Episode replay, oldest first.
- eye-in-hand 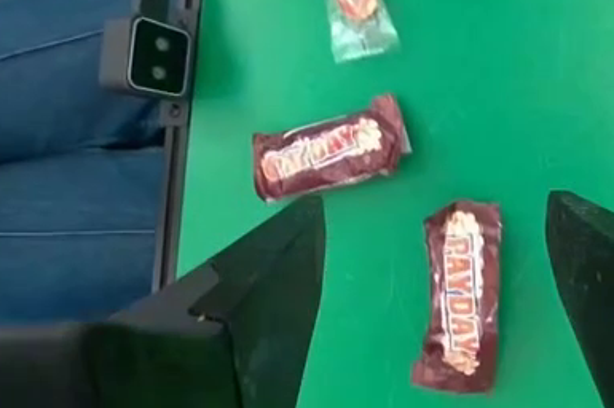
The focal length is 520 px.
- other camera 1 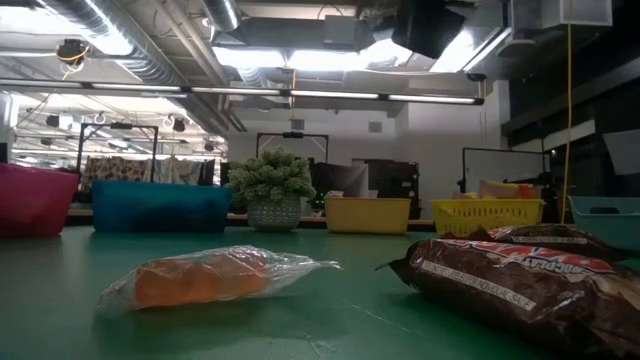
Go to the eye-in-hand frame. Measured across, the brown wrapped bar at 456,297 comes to 3.3 cm.
